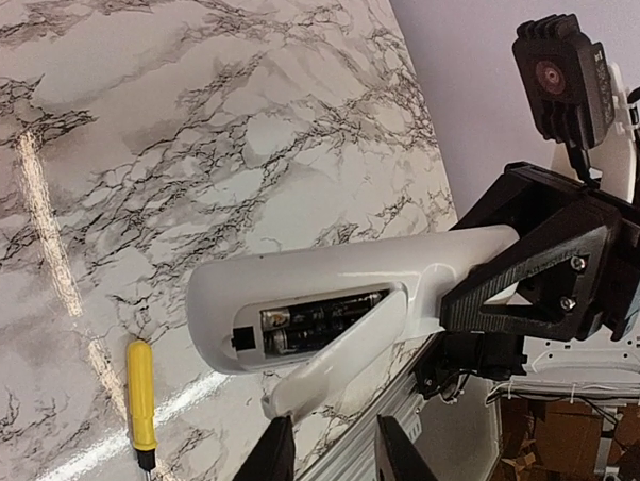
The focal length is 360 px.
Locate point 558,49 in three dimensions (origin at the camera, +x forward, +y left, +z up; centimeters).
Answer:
(10.0, -8.8, 7.2)

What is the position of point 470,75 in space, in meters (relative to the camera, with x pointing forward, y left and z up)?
(0.575, -0.275, 0.306)

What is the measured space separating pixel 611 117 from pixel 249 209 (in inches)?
11.20

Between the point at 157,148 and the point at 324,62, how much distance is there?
25.7 centimetres

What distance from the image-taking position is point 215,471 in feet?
0.859

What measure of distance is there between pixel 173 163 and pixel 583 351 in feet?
1.762

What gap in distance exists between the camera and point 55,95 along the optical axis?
0.666 ft

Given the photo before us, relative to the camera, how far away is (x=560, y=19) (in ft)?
0.318

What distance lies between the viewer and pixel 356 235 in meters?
0.427

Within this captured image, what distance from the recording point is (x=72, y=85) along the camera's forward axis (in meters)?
0.212

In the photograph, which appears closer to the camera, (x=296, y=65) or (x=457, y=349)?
(x=296, y=65)

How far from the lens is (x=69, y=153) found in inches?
8.35

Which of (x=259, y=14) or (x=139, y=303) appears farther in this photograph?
(x=259, y=14)

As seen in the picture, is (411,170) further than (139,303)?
Yes

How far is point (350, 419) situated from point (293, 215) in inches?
9.69

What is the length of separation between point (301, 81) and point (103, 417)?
0.384 meters

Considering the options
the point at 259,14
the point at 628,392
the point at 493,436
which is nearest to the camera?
the point at 259,14

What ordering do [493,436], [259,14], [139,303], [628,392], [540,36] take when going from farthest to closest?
[493,436] > [628,392] > [259,14] > [139,303] > [540,36]

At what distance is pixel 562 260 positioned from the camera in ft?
0.396

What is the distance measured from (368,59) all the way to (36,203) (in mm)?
473

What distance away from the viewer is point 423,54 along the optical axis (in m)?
0.618

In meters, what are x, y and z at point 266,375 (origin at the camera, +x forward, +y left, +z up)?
(0.316, 0.050, -0.125)

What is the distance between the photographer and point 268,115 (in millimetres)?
348
